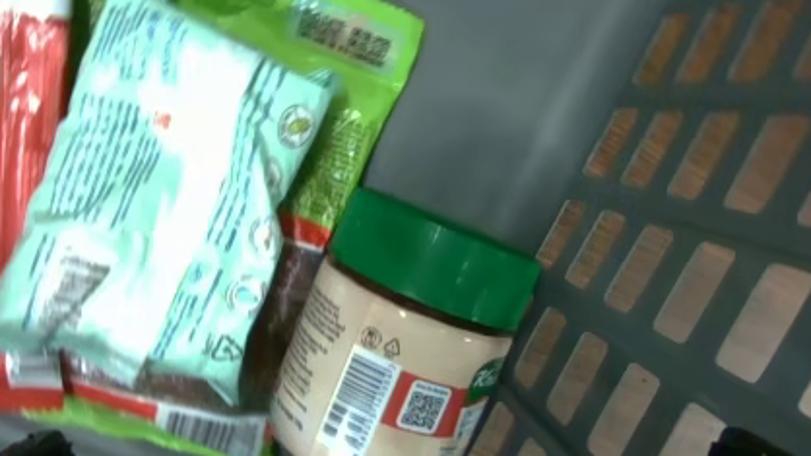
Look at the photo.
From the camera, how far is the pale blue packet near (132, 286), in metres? approximately 0.183 metres
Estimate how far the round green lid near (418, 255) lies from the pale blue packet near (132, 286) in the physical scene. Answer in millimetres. approximately 84 millimetres
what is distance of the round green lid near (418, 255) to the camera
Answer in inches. approximately 6.9 inches
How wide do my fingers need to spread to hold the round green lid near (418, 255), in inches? approximately 0.9 inches
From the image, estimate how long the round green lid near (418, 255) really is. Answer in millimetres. approximately 61 millimetres
